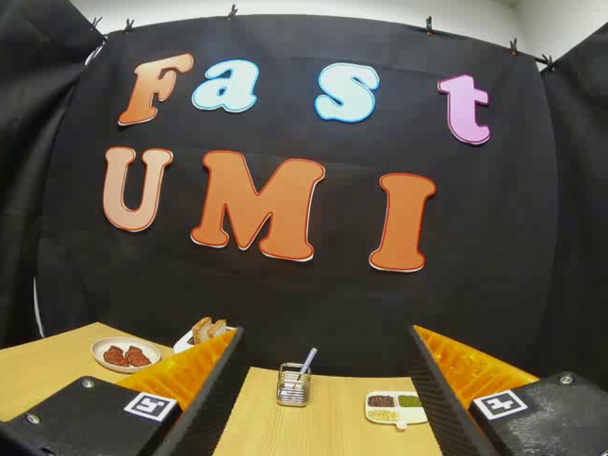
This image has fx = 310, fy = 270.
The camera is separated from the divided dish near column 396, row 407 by 54.6 cm.
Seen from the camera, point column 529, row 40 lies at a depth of 99.0 cm.
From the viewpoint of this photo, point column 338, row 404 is 58.3 cm away.
